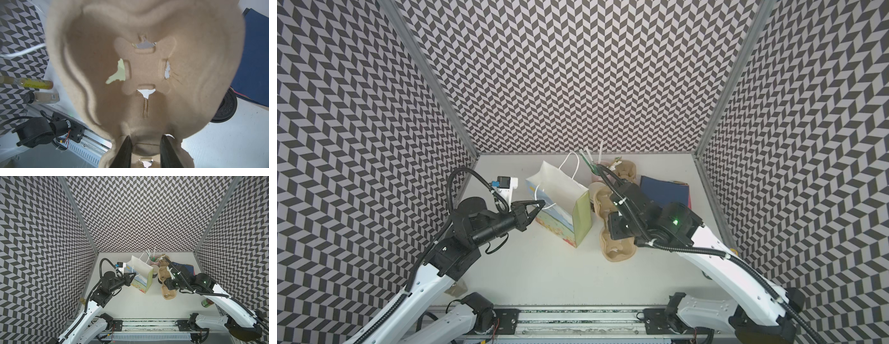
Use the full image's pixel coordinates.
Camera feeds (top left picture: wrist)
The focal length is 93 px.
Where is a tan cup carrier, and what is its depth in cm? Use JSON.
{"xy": [145, 72], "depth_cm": 9.9}
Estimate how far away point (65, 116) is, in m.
0.45
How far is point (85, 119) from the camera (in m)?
0.07
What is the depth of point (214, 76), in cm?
6.2
